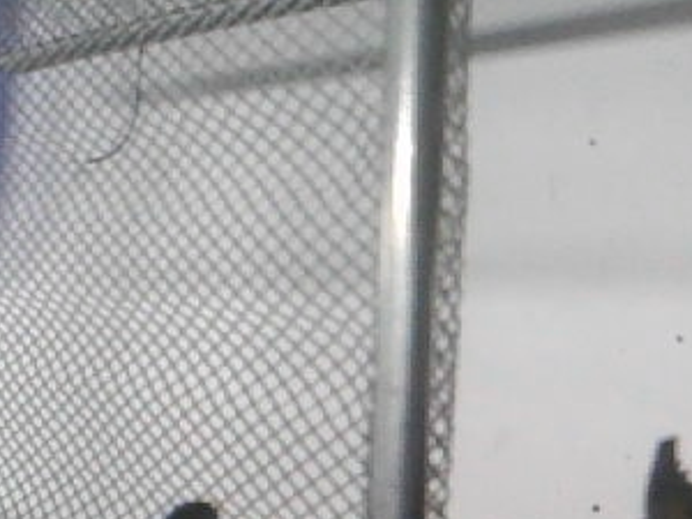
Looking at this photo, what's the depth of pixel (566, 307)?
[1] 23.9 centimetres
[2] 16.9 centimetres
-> 1
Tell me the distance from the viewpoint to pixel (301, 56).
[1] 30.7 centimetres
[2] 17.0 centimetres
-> 1
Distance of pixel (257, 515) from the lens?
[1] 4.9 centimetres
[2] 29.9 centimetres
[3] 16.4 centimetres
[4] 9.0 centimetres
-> 2
